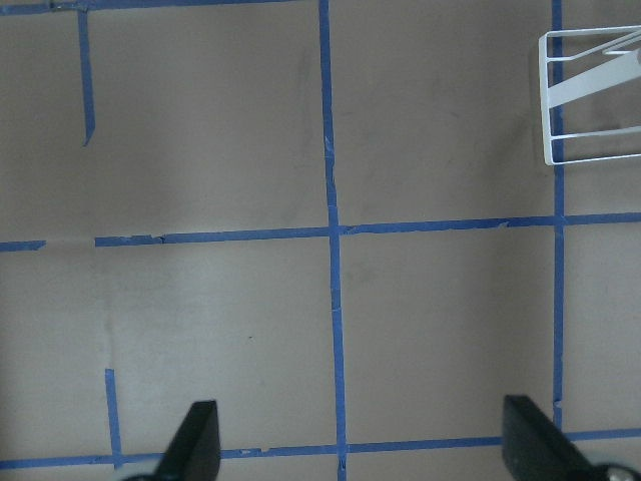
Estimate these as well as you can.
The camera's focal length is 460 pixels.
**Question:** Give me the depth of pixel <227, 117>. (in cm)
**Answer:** Approx. 47.9 centimetres.

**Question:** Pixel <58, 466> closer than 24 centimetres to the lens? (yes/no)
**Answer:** No.

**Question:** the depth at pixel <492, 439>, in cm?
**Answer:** Approx. 51.4 centimetres.

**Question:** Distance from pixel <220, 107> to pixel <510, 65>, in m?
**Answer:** Approx. 0.302 metres.

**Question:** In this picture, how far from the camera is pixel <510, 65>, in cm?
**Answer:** Approx. 47.8 centimetres.

